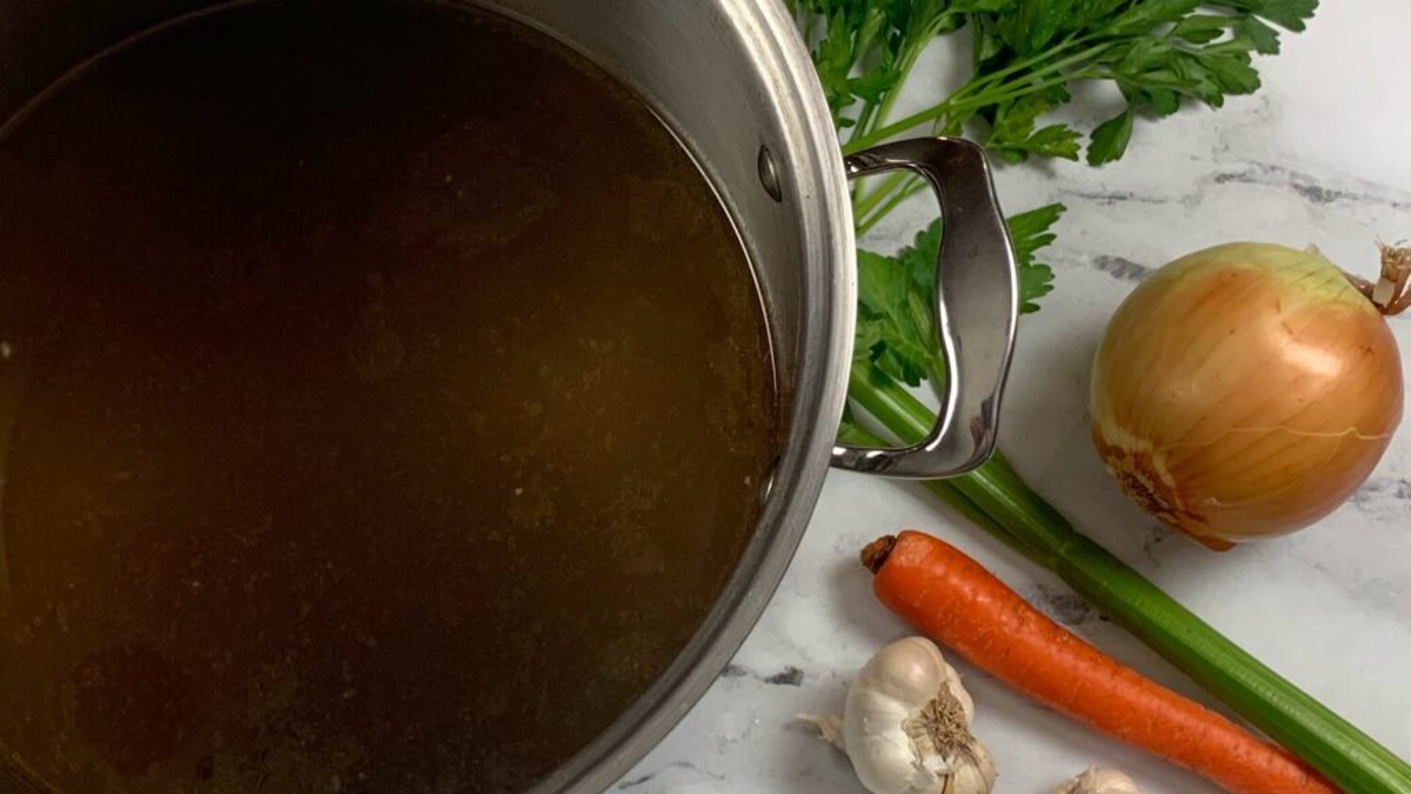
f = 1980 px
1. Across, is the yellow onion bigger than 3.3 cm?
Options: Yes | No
Yes
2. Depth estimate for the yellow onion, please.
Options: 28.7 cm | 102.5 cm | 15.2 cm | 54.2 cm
54.2 cm
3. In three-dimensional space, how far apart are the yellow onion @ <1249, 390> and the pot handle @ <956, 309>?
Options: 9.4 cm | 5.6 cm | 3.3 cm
9.4 cm
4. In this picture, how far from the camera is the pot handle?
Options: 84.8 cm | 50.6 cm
50.6 cm
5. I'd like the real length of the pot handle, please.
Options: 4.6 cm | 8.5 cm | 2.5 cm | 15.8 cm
8.5 cm
